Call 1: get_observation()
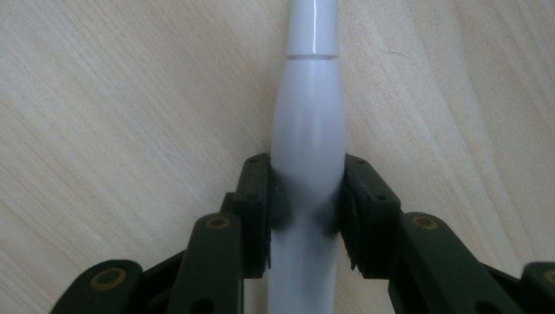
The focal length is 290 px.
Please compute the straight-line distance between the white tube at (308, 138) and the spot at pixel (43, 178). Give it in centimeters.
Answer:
roughly 11.2 cm
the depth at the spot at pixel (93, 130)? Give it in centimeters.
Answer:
Close to 11.0 cm.
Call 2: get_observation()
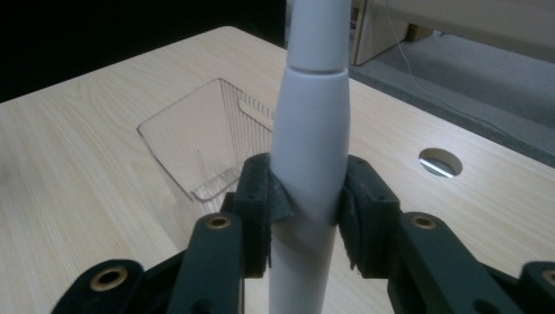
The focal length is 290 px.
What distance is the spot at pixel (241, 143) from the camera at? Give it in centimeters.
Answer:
Roughly 29.6 cm from the viewpoint.
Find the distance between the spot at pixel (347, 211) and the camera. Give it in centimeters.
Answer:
It's 8.8 cm away.
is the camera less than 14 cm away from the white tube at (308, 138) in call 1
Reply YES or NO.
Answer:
YES.
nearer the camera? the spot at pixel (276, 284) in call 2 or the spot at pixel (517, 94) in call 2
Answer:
The spot at pixel (276, 284) in call 2 is closer.
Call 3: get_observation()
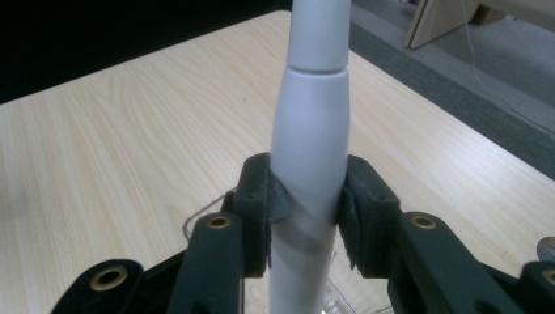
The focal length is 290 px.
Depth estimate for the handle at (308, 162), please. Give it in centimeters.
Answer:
8.3 cm from the camera.
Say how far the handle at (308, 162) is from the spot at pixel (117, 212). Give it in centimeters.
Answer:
~27.3 cm
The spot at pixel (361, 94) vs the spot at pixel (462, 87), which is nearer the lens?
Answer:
That would be the spot at pixel (361, 94).
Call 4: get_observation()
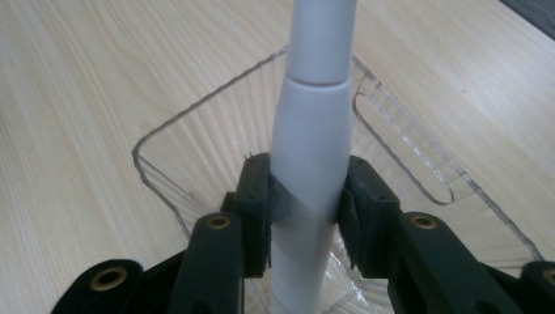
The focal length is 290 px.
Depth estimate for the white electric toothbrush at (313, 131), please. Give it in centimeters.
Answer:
Maybe 7.8 cm.
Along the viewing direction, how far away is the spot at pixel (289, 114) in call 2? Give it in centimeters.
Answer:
The camera is 8.0 cm from the spot at pixel (289, 114) in call 2.
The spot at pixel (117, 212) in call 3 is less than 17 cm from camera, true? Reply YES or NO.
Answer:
NO.
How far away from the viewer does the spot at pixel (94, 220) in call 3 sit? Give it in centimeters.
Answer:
The camera is 28.3 cm from the spot at pixel (94, 220) in call 3.
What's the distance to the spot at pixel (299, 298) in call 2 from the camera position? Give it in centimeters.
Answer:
Maybe 11.4 cm.
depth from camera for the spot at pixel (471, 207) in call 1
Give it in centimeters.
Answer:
Somewhere near 12.0 cm.
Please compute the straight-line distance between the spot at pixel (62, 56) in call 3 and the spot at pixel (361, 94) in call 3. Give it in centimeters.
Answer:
Around 50.8 cm.
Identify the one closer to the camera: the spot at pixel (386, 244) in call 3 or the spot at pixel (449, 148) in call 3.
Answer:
The spot at pixel (386, 244) in call 3.
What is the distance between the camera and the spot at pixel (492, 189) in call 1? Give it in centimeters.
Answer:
The camera is 11.7 cm from the spot at pixel (492, 189) in call 1.
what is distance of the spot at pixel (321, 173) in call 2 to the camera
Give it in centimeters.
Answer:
It's about 8.4 cm away.
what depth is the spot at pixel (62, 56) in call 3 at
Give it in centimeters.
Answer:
It's roughly 49.0 cm from the lens.
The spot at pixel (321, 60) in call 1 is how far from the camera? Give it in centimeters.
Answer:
It's 7.7 cm away.
